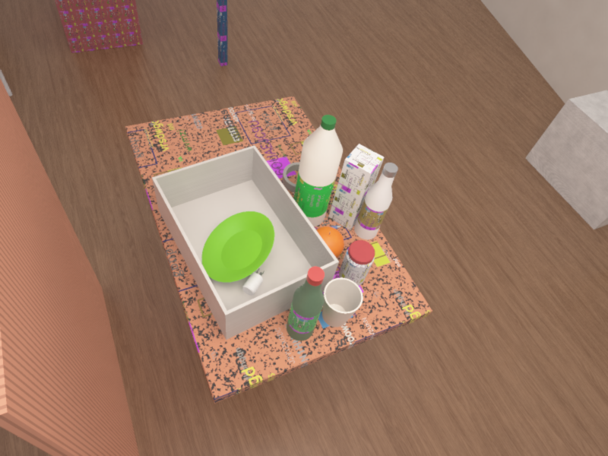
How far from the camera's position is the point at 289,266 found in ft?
3.445

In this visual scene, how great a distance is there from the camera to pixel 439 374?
1797 millimetres

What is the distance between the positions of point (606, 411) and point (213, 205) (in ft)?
5.853

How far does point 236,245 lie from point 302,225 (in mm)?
160

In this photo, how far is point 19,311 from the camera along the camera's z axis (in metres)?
0.667

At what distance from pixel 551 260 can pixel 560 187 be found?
517 mm

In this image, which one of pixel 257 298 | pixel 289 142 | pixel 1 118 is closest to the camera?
pixel 257 298

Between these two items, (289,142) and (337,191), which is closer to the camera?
(337,191)

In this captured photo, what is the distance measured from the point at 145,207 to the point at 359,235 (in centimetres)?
131.9

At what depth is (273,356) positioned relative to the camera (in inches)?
36.20

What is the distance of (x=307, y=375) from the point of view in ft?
5.661

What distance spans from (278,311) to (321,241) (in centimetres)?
17.8

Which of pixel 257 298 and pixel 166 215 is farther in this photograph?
pixel 166 215

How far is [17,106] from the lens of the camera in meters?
2.372

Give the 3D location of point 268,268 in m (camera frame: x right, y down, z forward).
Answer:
(-0.082, 0.095, 1.039)

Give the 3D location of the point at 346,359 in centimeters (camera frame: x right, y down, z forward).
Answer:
(17.2, 52.7, 178.2)

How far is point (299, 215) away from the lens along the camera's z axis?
39.66 inches

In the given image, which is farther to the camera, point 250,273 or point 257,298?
point 250,273

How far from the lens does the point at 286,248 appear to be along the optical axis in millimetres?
1079

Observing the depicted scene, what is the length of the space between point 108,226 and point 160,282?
15.28 inches

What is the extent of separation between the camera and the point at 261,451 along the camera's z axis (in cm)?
154.7

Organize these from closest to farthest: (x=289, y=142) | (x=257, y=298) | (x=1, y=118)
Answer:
(x=257, y=298) < (x=1, y=118) < (x=289, y=142)

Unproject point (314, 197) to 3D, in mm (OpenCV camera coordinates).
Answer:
(24, -72, 1035)
